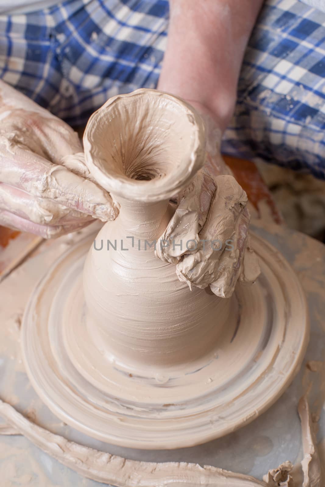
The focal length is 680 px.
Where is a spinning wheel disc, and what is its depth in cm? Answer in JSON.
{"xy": [171, 388], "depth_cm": 62.9}
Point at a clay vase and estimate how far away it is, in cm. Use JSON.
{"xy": [124, 245], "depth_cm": 56.3}
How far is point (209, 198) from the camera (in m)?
0.56
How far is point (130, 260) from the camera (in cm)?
56.5
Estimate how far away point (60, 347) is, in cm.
66.4
